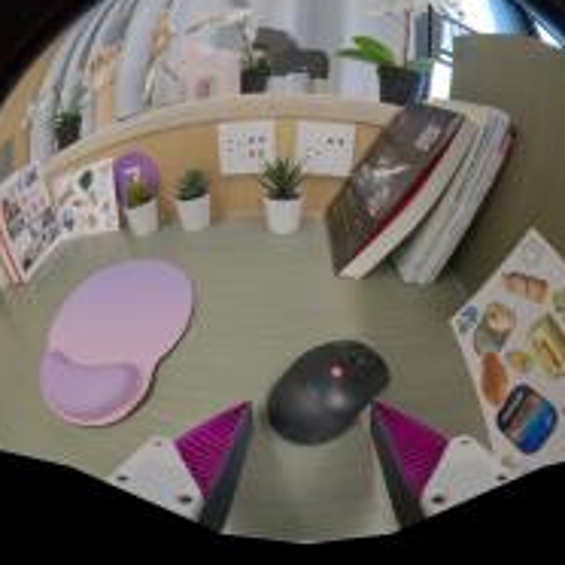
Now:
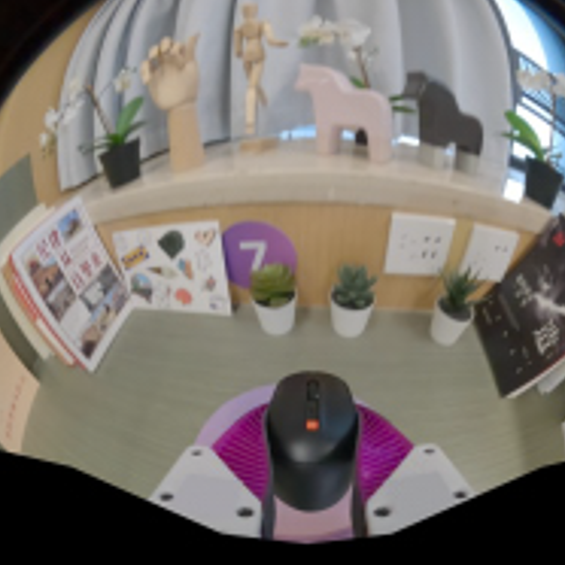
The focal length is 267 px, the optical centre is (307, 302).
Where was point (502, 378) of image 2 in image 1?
[338, 256]
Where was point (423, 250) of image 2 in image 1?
[250, 150]
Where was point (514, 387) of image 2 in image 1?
[348, 260]
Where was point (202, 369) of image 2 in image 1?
[87, 262]
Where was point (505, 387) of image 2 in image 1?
[340, 263]
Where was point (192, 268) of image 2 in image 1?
[97, 196]
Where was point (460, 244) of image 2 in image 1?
[287, 142]
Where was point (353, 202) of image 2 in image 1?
[191, 123]
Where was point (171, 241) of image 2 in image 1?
[86, 178]
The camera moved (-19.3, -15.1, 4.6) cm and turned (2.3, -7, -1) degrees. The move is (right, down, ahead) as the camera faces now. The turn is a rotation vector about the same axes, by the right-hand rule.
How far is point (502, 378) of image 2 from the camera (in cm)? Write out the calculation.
Same point in image 1: (338, 256)
Lens distortion: too large to triangulate
Estimated depth ~ 28.7 cm
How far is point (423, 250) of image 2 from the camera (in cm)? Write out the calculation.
Same point in image 1: (250, 150)
Lens distortion: too large to triangulate
Estimated depth ~ 32.6 cm
